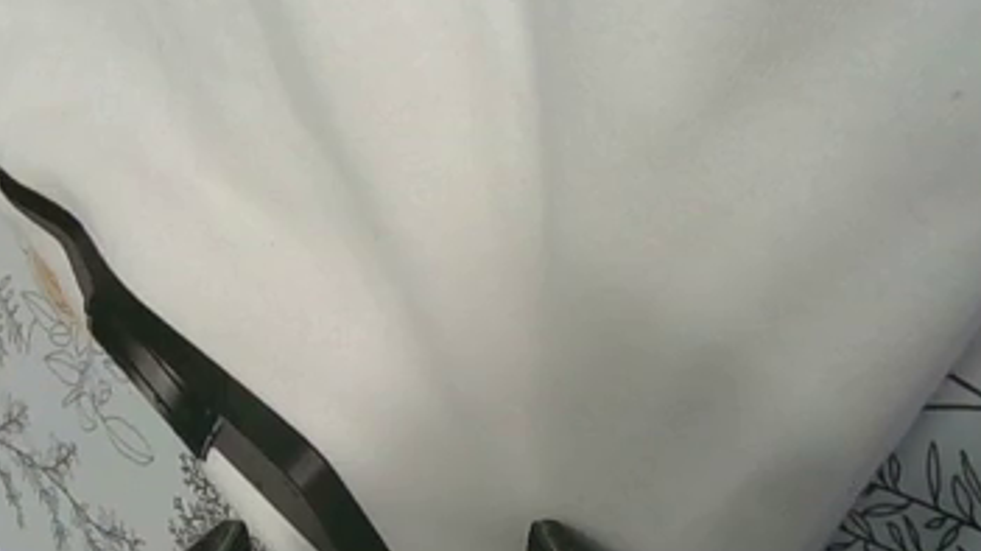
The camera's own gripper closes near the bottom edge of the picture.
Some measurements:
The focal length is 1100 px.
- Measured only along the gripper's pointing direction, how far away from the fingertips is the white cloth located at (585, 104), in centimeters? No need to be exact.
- 3 cm
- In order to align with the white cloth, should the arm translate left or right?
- Right
